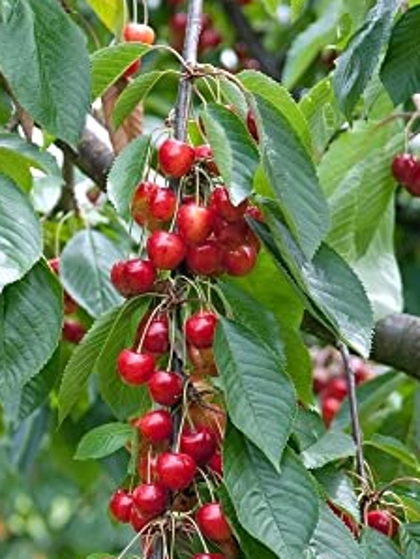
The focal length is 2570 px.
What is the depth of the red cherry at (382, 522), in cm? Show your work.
Edge pixels: (367, 513), (398, 530)
Actual size ≈ 2.2 cm
Size in the image = √((398 − 367)² + (530 − 513)²) = 35 px
Depth = focal length × actual size ÷ size in the image = 2570 × 2.2 ÷ 35 = 161.5 cm
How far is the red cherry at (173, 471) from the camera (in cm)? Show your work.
Edge pixels: (155, 471), (196, 471)
Actual size ≈ 2.3 cm
Size in the image = 196 − 155 = 41 px
Depth = focal length × actual size ÷ size in the image = 2570 × 2.3 ÷ 41 = 144.2 cm
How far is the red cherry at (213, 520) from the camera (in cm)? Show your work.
Edge pixels: (204, 504), (223, 543)
Actual size ≈ 2.6 cm
Size in the image = √((223 − 204)² + (543 − 504)²) = 43 px
Depth = focal length × actual size ÷ size in the image = 2570 × 2.6 ÷ 43 = 155.4 cm
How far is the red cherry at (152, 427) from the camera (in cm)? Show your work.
Edge pixels: (136, 425), (172, 425)
Actual size ≈ 2.2 cm
Size in the image = 172 − 136 = 36 px
Depth = focal length × actual size ÷ size in the image = 2570 × 2.2 ÷ 36 = 157.1 cm
